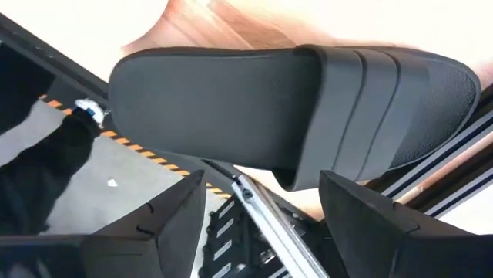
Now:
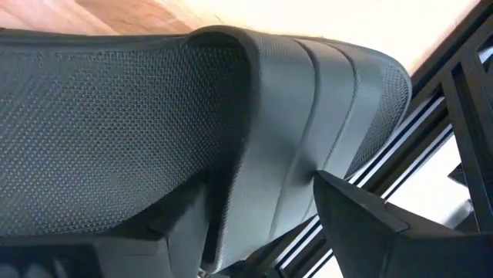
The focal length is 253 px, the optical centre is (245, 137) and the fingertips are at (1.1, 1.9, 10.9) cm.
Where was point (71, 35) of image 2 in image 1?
[231, 49]
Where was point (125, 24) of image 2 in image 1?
[258, 42]
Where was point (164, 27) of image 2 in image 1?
[279, 43]
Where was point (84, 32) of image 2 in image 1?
[238, 48]
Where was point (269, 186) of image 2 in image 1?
[329, 148]
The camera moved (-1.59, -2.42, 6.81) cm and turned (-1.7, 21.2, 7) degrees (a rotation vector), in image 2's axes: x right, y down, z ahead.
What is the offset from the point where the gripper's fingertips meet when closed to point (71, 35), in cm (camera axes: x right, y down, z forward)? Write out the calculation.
Match in image 1: (231, 49)
Lens distortion: small
Without the rotation = (231, 49) rotated by (1.7, -21.2, -7) degrees = (117, 39)
Shift in x = 117 - 71 = 46 px
Pixels from centre = 117 - 245 = -128 px
Depth = (focal length · move right - pixels from centre · move ahead) / shift = (253 · (-1.59) - (-128) · 6.81) / 46 = (-402.27 - (-871.68)) / 46 = 469.41 / 46 = 10.2 cm
Right of the camera = (x - centre x) · depth / focal length = (71 - 245) · 10.2 / 253 = -7.0 cm
Down from the camera = (y - centre y) · depth / focal length = (35 - 137) · 10.2 / 253 = -4.1 cm
Offset = (right, down, depth) - fingertips = (-7.0, -4.1, 10.2) - (1.1, 1.9, 10.9) = (-8.1, -6.0, -0.7) cm
Between the fingers? no
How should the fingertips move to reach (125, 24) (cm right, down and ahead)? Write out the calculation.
Match in image 1: (258, 42)
Lens distortion: small
Without the rotation = (258, 42) rotated by (1.7, -21.2, -7) degrees = (148, 32)
Shift in x = 148 - 125 = 23 px
Pixels from centre = 148 - 245 = -97 px
Depth = (focal length · move right - pixels from centre · move ahead) / shift = (253 · (-1.59) - (-97) · 6.81) / 23 = (-402.27 - (-660.57)) / 23 = 258.3 / 23 = 11.2 cm
Right of the camera = (x - centre x) · depth / focal length = (125 - 245) · 11.2 / 253 = -5.3 cm
Down from the camera = (y - centre y) · depth / focal length = (24 - 137) · 11.2 / 253 = -5.0 cm
Offset = (right, down, depth) - fingertips = (-5.3, -5.0, 11.2) - (1.1, 1.9, 10.9) = (-6.4, -6.9, 0.3) cm
Between the fingers? no
